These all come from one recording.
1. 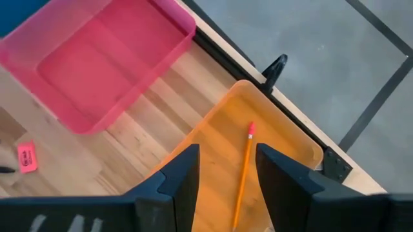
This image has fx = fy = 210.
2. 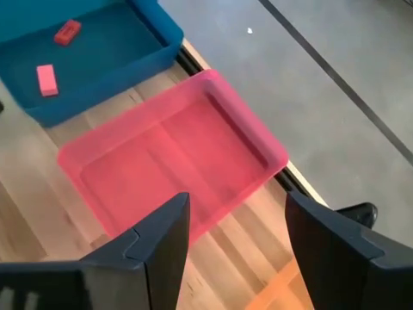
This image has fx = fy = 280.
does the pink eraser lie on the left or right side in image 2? left
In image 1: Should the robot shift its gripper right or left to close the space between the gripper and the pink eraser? left
